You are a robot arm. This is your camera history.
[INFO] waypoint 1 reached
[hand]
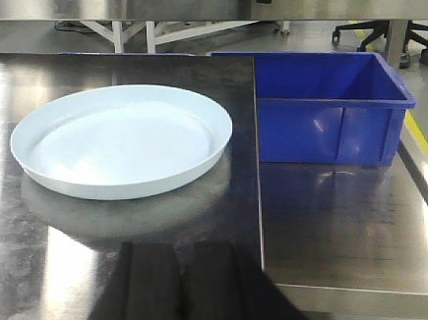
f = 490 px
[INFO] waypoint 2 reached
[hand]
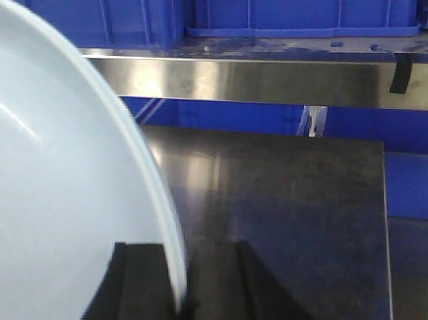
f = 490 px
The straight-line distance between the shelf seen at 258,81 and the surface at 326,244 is 10 inches.
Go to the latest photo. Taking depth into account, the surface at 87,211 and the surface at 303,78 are 19 inches apart.
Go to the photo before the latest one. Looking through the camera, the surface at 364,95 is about 50 inches away.
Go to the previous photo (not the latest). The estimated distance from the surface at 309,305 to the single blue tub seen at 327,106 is 17 inches.
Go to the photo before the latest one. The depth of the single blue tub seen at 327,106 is 41 inches.
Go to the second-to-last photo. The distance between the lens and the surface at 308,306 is 32 inches.
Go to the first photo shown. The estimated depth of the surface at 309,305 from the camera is 32 inches.
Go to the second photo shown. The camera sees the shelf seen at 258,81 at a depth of 25 inches.
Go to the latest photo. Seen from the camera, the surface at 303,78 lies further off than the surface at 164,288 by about 20 inches.
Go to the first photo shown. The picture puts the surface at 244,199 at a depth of 14 inches.
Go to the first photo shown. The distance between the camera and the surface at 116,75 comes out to 22 inches.
